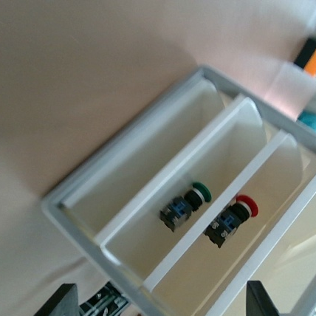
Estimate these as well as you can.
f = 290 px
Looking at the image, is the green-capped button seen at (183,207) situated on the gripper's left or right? right
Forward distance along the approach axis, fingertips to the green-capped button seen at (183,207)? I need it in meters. ~0.247 m
